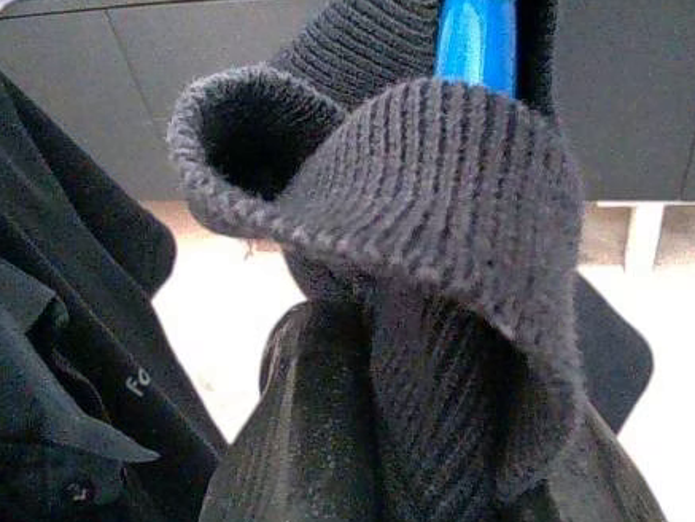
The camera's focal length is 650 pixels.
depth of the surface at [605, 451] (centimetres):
6.3
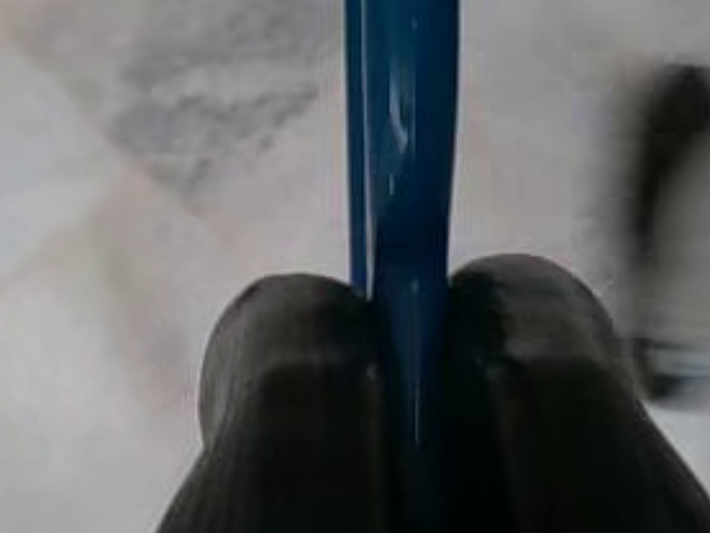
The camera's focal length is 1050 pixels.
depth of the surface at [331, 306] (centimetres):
8.5
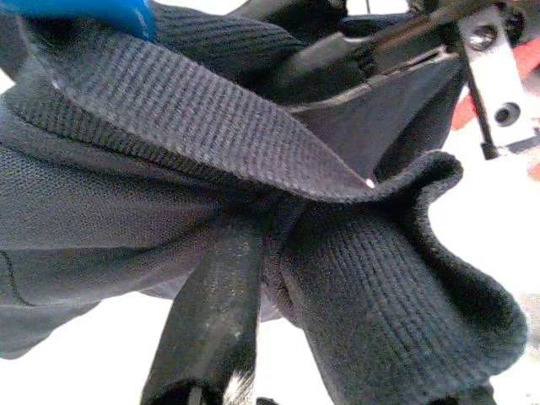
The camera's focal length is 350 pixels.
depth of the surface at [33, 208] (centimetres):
8.8
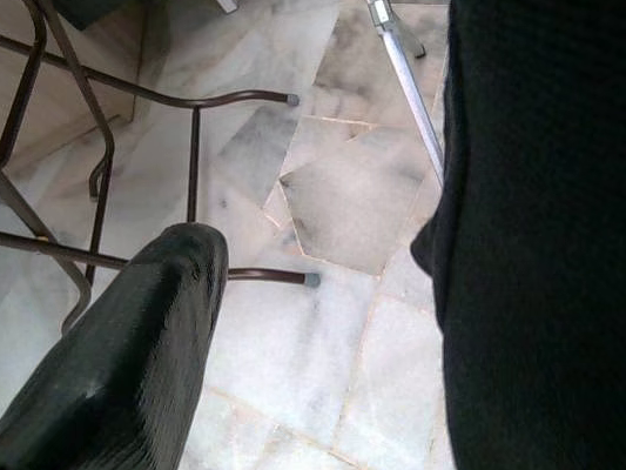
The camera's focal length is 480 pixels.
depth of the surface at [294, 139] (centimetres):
103.9
